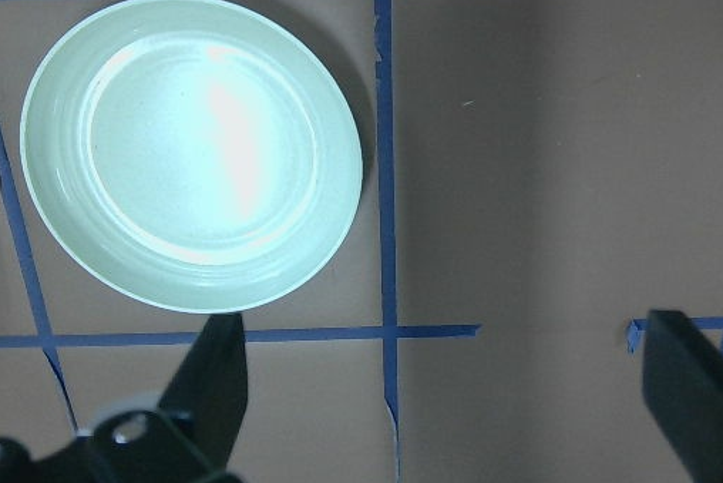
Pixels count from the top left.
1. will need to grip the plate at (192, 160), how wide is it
19.6 centimeters
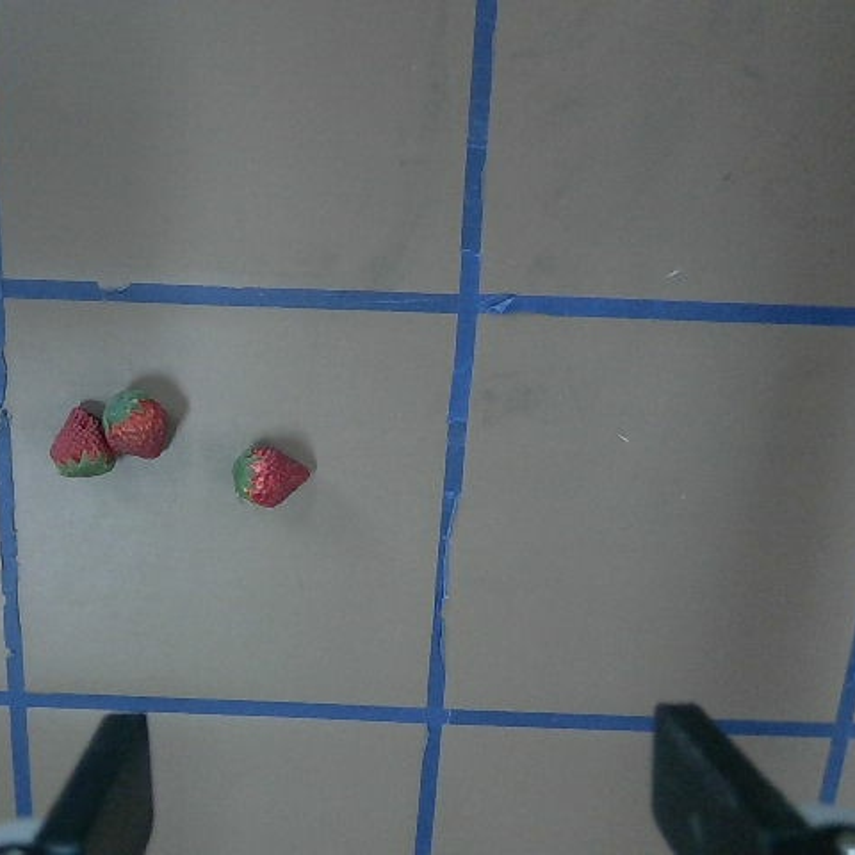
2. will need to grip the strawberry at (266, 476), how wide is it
3.2 centimeters
